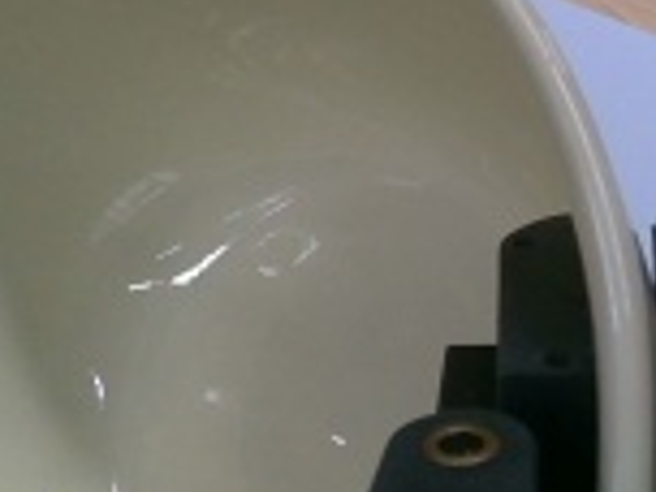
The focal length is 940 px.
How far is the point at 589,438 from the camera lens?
0.074m

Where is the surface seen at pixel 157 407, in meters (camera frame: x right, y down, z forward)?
(-0.029, 0.029, 0.181)

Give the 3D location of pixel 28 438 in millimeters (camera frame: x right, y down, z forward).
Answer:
(-52, 34, 183)

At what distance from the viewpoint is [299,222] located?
0.173 metres

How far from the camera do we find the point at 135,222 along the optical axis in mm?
182

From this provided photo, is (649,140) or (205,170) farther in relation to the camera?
(649,140)

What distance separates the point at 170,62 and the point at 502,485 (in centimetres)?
12.2

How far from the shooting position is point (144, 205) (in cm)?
18.1

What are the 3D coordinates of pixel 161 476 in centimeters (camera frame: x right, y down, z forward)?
(-2.8, 4.2, 17.9)

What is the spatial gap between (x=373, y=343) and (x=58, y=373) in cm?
5.9

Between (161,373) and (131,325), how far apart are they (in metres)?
0.010

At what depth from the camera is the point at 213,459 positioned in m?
0.176

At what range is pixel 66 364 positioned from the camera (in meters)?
0.185

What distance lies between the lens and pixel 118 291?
0.183 meters

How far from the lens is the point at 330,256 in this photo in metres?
0.170

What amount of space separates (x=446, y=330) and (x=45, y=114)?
0.079m

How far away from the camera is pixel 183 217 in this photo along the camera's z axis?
0.591ft

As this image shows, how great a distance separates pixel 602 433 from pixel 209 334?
0.114 meters

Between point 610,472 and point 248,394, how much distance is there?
11.1cm
